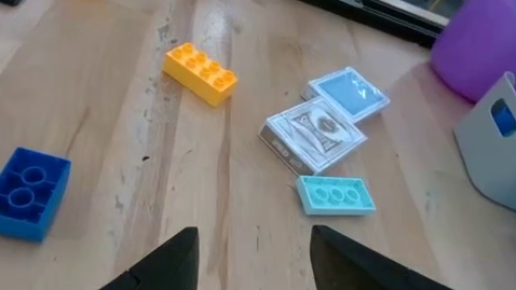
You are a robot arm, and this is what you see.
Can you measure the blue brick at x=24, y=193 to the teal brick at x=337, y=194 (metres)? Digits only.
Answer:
0.228
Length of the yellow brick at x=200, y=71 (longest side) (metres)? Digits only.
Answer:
0.069
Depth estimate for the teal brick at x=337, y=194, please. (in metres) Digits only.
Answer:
0.291
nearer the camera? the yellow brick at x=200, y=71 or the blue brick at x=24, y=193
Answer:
blue brick
